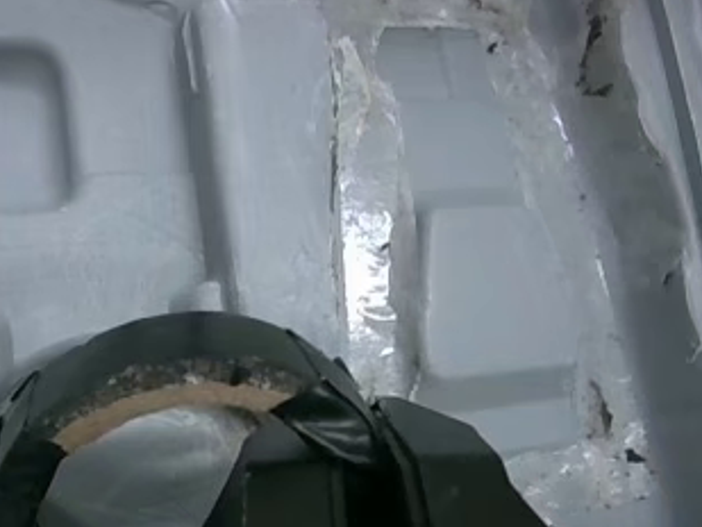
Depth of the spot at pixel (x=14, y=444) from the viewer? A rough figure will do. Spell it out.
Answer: Eighty-two millimetres
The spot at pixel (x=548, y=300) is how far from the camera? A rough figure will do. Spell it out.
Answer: One hundred forty-three millimetres
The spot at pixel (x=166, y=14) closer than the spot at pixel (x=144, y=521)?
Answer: No
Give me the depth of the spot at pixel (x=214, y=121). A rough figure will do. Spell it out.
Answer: One hundred twenty-six millimetres
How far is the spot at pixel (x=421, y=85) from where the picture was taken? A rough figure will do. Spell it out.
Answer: One hundred forty-five millimetres
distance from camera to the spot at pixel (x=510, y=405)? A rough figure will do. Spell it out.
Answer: One hundred thirty-six millimetres
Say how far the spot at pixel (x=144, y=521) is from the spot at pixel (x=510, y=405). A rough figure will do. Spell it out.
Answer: Fifty-eight millimetres
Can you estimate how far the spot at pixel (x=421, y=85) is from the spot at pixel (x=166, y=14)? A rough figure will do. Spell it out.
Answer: Forty-one millimetres
